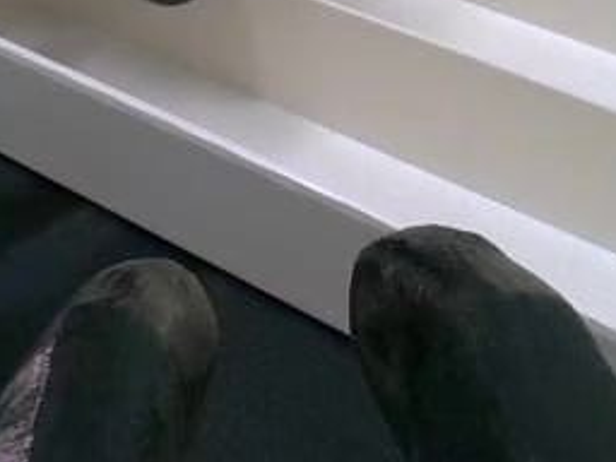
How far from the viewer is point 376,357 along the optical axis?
0.324 feet

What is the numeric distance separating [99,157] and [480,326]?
13.1cm

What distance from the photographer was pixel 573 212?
0.631 feet

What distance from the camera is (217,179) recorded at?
0.173 m

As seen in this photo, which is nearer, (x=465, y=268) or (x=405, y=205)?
(x=465, y=268)

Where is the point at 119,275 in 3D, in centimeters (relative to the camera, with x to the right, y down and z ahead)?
(-1.7, 0.4, 8.6)

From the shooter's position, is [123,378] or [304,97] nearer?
[123,378]

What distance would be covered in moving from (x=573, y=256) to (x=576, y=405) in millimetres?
127

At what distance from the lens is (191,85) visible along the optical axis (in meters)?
0.225

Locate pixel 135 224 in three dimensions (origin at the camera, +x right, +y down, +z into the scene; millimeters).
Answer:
(-36, -1, 203)

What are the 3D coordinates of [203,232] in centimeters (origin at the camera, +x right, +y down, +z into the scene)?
(-2.0, 0.0, 18.8)

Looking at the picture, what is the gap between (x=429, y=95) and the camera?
0.196 m

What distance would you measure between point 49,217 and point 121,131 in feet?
0.124

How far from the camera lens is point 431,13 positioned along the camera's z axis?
0.793 ft

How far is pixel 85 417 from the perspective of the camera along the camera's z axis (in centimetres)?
6.6

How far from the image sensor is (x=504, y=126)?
0.191 meters

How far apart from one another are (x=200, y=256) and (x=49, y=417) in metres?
0.129

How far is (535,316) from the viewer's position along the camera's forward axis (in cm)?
7.6

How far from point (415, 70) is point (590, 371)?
13.0cm

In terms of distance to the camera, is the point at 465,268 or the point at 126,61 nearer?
the point at 465,268

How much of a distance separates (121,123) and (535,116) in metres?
0.077
